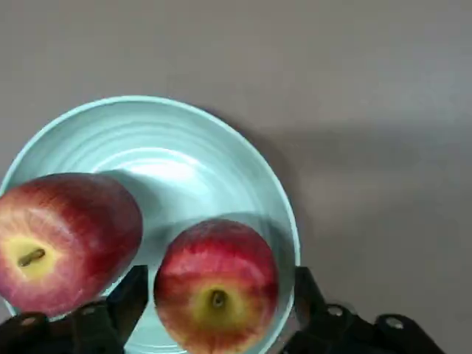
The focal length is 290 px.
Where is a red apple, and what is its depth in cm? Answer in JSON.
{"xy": [217, 284], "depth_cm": 14.0}
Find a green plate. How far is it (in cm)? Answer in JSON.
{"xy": [190, 169], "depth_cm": 19.0}
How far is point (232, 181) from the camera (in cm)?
18.5
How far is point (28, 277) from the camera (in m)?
0.14
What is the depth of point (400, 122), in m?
0.18
